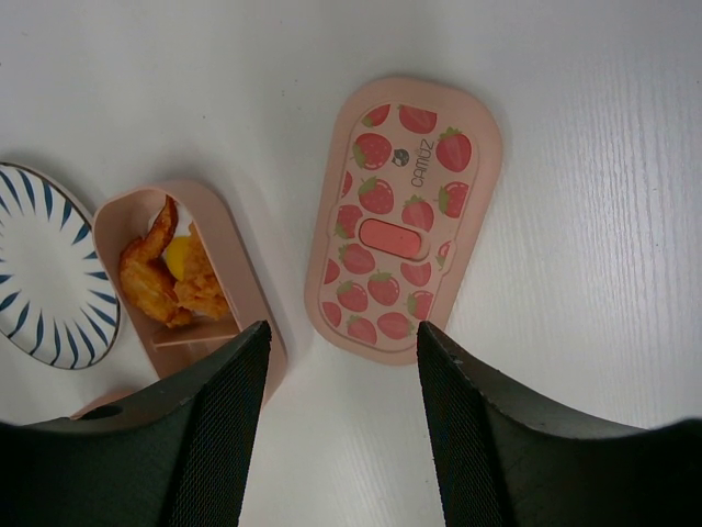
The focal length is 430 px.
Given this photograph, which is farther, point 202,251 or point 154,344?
point 154,344

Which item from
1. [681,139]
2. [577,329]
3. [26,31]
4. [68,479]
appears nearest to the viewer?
[68,479]

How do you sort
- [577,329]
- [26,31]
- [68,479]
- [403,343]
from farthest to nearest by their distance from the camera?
[26,31] > [403,343] > [577,329] > [68,479]

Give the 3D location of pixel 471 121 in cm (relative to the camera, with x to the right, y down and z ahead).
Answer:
(6.7, -8.1, 23.9)

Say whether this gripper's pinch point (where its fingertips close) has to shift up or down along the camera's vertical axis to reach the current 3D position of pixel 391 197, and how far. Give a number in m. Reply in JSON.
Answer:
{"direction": "up", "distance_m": 0.064}

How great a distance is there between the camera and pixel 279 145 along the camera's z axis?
0.288m

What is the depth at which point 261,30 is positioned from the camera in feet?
0.872

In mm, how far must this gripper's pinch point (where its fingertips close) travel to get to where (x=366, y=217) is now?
139

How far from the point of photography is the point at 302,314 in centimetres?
33.0

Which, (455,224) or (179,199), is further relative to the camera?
(179,199)

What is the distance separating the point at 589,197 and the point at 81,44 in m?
0.361

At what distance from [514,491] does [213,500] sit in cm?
5.9

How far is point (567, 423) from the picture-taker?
68 millimetres

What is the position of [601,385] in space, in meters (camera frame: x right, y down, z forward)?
(0.161, 0.076, 0.274)

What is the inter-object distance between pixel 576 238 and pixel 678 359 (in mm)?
96

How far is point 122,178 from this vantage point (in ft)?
1.120

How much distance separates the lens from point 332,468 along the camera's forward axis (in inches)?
14.87

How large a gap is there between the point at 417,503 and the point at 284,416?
134 millimetres

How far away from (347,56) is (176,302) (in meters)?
0.219

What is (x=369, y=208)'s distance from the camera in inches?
10.81

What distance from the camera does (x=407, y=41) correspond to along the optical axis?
24.1cm

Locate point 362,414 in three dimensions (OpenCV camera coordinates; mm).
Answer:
(9, 118, 345)

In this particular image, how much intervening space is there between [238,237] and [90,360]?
0.734 feet

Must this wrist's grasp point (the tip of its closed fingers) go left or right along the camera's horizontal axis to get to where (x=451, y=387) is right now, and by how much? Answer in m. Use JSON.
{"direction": "right", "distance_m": 0.027}

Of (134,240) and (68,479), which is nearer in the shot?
(68,479)

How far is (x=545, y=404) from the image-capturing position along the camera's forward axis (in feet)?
0.266

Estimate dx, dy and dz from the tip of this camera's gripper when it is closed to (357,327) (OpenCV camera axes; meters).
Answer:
(0.008, 0.023, 0.160)
